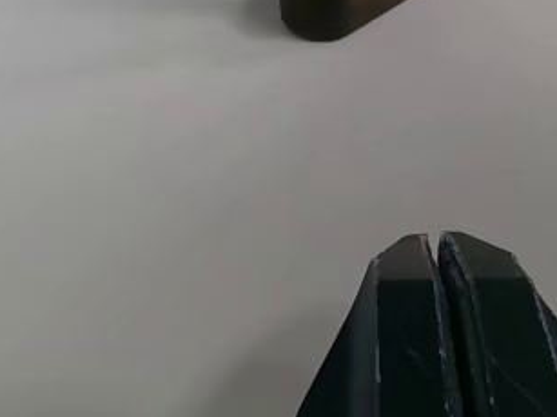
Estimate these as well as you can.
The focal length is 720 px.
Which of the spot at (369, 15) and the spot at (385, 388) is the camera farther from?

Of the spot at (369, 15) and the spot at (385, 388), the one farther from the camera is the spot at (369, 15).

Which of the spot at (178, 38) and the spot at (449, 305) is the camera farther from?

Of the spot at (178, 38) and the spot at (449, 305), the one farther from the camera is the spot at (178, 38).

Which of the spot at (365, 24) and the spot at (474, 345) is the camera farther from?

Of the spot at (365, 24) and the spot at (474, 345), the one farther from the camera is the spot at (365, 24).

What's the depth to the spot at (412, 77), in cm?

In camera coordinates, the spot at (412, 77) has a depth of 17.8 cm.

Distance from the spot at (474, 345) to the spot at (385, 388), in cm?

The spot at (385, 388) and the spot at (474, 345) sit about 1.0 cm from each other.

Give me the direct distance from the spot at (365, 24) to the spot at (369, 15). (in cm)

The direct distance between the spot at (365, 24) and the spot at (369, 15) works out to 0.3 cm.

